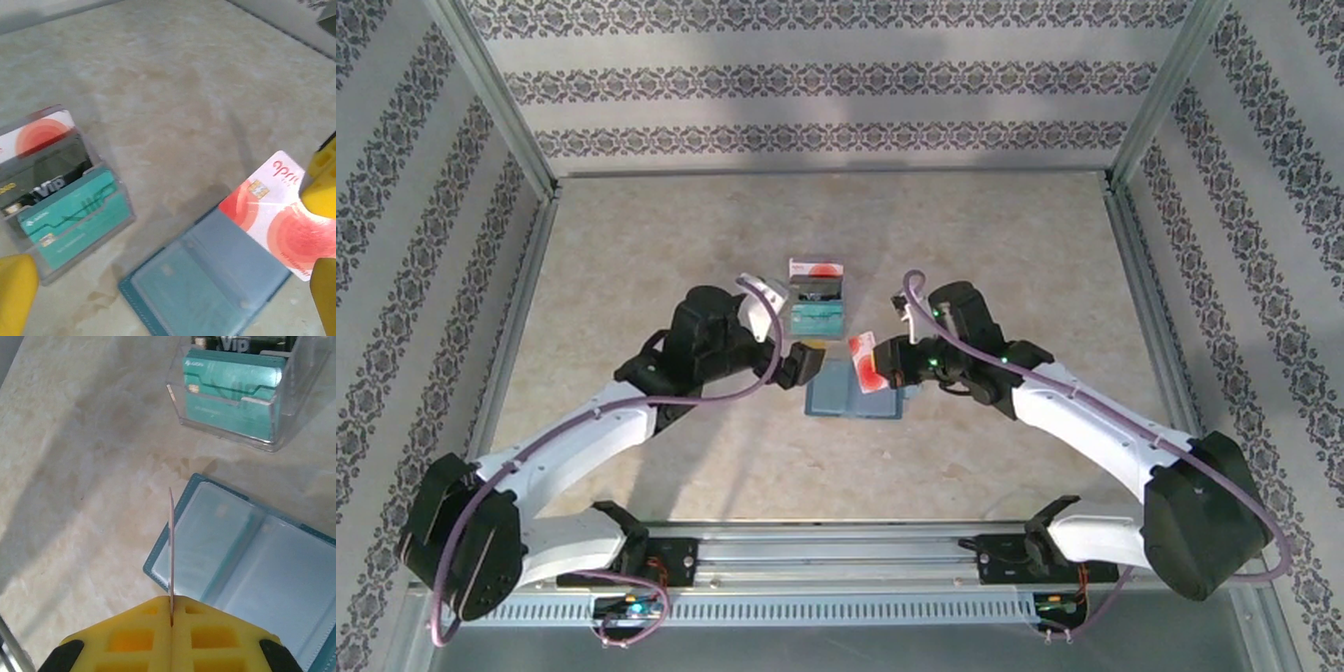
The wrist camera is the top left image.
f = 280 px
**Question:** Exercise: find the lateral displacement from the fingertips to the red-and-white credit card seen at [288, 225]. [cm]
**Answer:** right: 7.4 cm

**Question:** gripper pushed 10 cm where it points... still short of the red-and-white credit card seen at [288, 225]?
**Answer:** no

